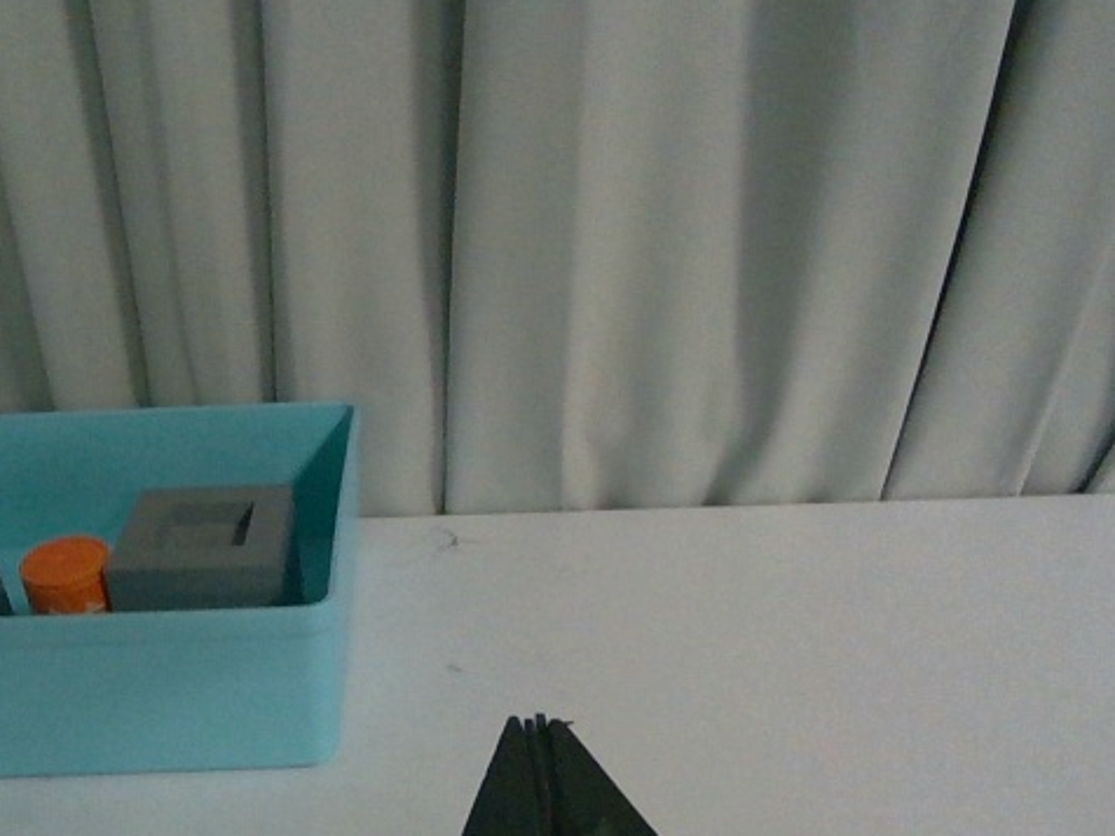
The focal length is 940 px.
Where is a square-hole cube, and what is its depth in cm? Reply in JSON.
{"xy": [200, 546], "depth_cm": 50.0}
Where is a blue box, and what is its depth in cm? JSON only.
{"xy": [226, 687], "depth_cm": 43.2}
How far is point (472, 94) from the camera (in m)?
0.514
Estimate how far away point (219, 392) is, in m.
0.618
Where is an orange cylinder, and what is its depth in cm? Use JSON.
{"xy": [64, 565], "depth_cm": 48.1}
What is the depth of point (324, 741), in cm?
46.2
